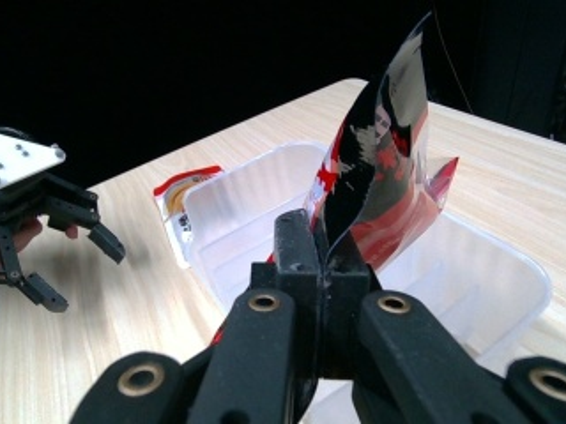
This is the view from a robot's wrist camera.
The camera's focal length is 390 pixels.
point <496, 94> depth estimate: 133.6 centimeters.
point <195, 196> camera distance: 32.1 centimeters.
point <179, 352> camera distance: 30.4 centimeters.
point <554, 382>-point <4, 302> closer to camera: Point <554, 382>.
